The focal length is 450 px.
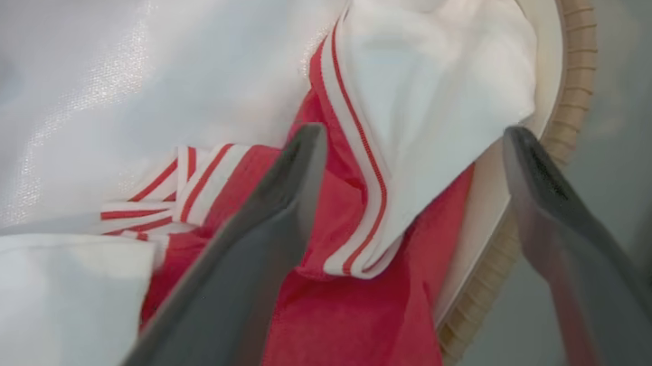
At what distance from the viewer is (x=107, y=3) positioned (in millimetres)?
223

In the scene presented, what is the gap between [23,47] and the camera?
8.15 inches

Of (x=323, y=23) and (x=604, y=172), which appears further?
(x=604, y=172)

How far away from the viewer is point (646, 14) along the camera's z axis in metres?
0.297

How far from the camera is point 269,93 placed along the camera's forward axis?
242mm

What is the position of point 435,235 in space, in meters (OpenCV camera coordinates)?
(0.043, 0.021, 0.172)

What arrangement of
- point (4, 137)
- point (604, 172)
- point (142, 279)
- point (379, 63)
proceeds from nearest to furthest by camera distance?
point (142, 279)
point (379, 63)
point (4, 137)
point (604, 172)

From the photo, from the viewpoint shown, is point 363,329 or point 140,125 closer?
point 363,329

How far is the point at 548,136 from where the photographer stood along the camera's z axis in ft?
0.509

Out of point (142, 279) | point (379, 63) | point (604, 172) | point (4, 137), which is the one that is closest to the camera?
point (142, 279)

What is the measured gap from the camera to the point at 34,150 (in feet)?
0.742

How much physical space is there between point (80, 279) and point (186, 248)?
0.039 m

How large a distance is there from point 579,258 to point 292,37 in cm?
20.0

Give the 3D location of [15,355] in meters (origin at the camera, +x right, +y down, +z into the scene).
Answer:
(-0.106, 0.059, 0.175)

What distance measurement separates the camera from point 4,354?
0.175 m

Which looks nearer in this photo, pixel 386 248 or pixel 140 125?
pixel 386 248

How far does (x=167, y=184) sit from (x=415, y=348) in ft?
0.468

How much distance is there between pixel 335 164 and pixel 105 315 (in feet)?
0.336

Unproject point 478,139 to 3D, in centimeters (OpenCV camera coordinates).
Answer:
(5.8, -1.6, 16.0)

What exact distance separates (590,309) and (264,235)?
0.055 metres

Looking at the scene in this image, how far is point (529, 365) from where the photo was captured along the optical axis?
0.324m

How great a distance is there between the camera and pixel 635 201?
31.6cm

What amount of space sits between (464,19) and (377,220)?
0.097 meters
